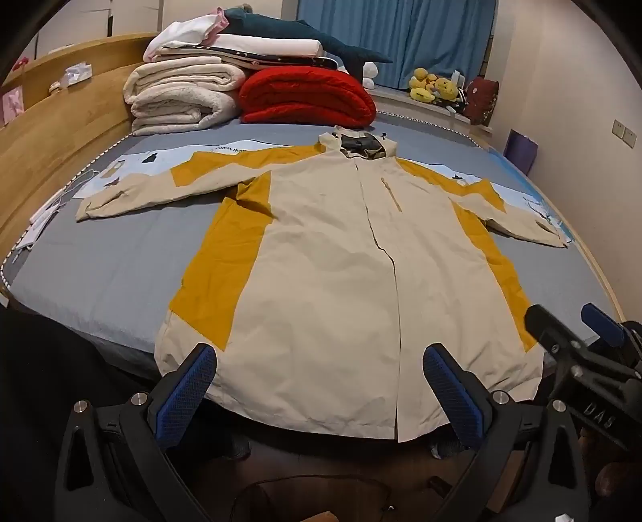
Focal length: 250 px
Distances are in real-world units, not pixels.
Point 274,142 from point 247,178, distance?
Around 34.7 cm.
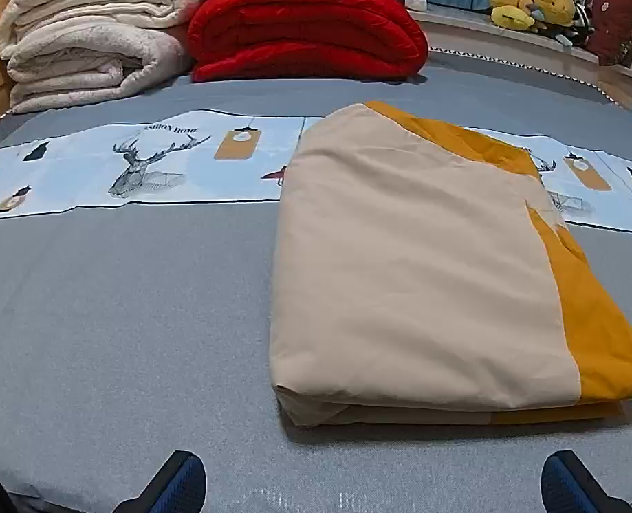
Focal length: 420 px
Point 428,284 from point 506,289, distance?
Around 5.8 cm.
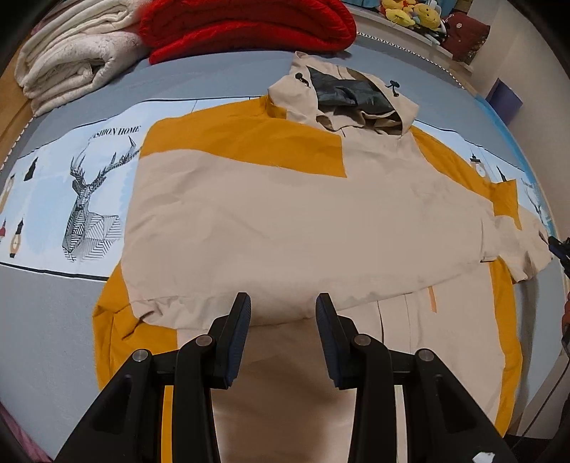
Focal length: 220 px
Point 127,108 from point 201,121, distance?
Around 23.0 cm.
